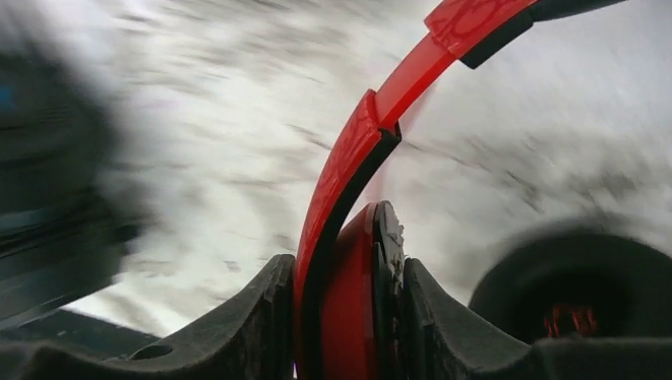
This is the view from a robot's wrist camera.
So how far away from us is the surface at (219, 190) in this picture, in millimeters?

~259 mm

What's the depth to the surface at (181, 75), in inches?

~9.1 in

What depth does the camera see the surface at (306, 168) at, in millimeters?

~234 mm

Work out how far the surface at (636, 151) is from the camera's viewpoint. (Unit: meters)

~0.180 m

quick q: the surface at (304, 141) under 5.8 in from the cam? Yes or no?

no

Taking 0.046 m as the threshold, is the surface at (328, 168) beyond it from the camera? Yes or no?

yes

